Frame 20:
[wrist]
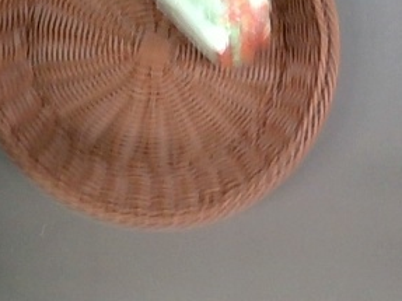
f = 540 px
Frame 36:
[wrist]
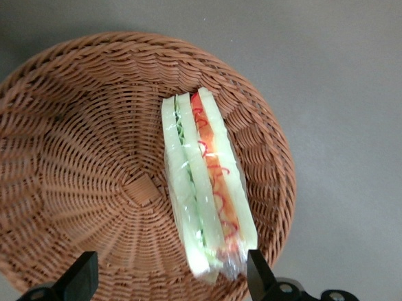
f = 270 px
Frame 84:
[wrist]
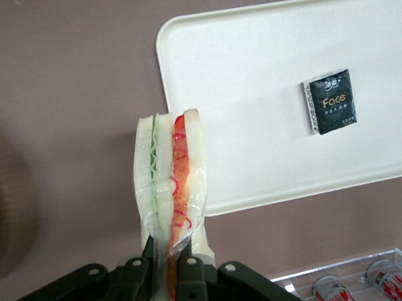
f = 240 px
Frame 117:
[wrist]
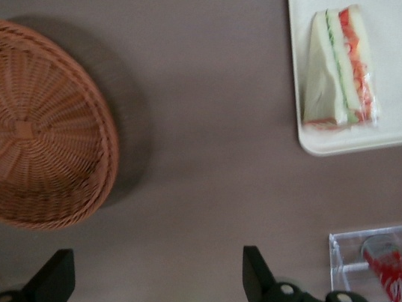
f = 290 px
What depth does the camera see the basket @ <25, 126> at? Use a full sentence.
The basket @ <25, 126> has a depth from the camera of 407 mm.

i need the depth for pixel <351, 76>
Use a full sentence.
In this image, the depth of pixel <351, 76> is roughly 301 mm.

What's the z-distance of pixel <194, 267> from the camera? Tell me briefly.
Measured from the camera, pixel <194, 267> is 519 mm away.

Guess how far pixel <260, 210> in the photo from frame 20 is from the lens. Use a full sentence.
The distance between the lens and pixel <260, 210> in the photo from frame 20 is 528 mm.

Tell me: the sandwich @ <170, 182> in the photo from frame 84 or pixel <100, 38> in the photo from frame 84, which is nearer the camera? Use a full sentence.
Looking at the sandwich @ <170, 182> in the photo from frame 84 and pixel <100, 38> in the photo from frame 84, what sits nearer the lens is the sandwich @ <170, 182> in the photo from frame 84.

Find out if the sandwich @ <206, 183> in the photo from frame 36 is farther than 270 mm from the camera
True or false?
false

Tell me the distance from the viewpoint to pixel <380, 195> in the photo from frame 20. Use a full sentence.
Looking through the camera, pixel <380, 195> in the photo from frame 20 is about 521 mm away.

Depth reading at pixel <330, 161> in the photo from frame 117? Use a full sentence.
Pixel <330, 161> in the photo from frame 117 appears at a camera distance of 422 mm.

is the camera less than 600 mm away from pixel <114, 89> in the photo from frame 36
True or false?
true

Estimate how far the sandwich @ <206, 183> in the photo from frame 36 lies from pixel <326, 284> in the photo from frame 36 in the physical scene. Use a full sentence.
The straight-line distance between pixel <326, 284> in the photo from frame 36 and the sandwich @ <206, 183> in the photo from frame 36 is 255 mm.

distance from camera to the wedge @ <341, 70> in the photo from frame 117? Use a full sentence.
The depth at the wedge @ <341, 70> in the photo from frame 117 is 307 mm.

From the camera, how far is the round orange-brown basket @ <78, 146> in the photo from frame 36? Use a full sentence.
From the lens, the round orange-brown basket @ <78, 146> in the photo from frame 36 is about 266 mm away.

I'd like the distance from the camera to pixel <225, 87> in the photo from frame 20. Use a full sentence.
The image puts pixel <225, 87> in the photo from frame 20 at a depth of 466 mm.

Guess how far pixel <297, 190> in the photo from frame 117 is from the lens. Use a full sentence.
The depth at pixel <297, 190> in the photo from frame 117 is 443 mm.

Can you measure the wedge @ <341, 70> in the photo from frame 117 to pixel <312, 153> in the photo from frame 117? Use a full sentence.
The Euclidean distance from the wedge @ <341, 70> in the photo from frame 117 to pixel <312, 153> in the photo from frame 117 measures 138 mm.

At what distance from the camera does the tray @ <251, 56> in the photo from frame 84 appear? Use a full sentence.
The camera's distance to the tray @ <251, 56> in the photo from frame 84 comes out to 315 mm.

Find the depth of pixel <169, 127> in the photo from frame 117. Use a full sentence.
Pixel <169, 127> in the photo from frame 117 is at a depth of 416 mm.

